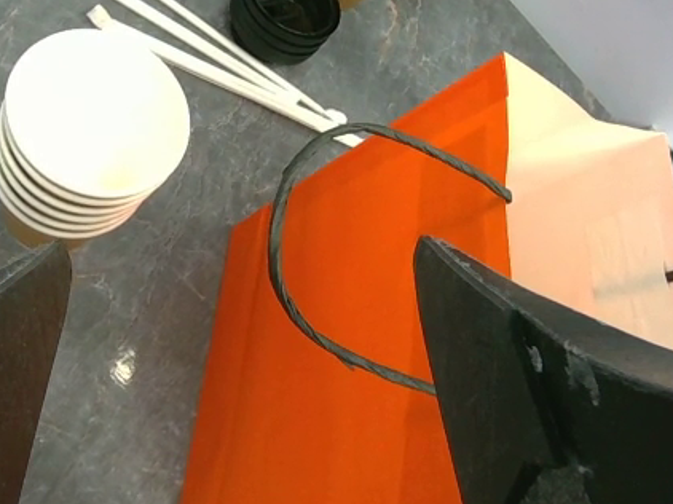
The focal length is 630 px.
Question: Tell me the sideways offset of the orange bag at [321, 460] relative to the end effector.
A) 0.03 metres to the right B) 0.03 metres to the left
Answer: A

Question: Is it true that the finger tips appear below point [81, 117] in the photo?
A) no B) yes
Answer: B

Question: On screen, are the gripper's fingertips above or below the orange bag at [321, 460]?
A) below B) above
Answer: B

